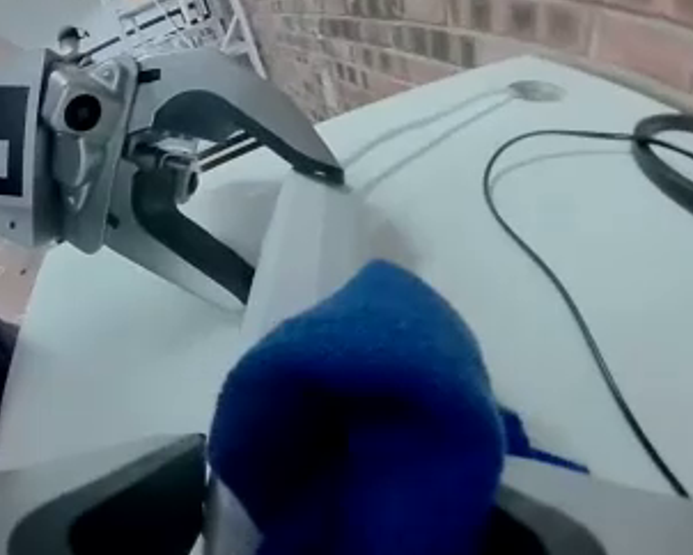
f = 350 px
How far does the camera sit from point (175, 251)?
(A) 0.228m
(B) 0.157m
B
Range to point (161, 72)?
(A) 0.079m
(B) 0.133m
B
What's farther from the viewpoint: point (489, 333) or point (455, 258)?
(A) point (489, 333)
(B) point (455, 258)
B
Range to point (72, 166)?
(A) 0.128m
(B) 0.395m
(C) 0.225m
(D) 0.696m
A
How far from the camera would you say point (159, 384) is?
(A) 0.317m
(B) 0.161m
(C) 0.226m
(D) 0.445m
B
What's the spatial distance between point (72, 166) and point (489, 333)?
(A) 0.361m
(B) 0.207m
B
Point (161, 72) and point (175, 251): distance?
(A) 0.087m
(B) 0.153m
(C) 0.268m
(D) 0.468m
A
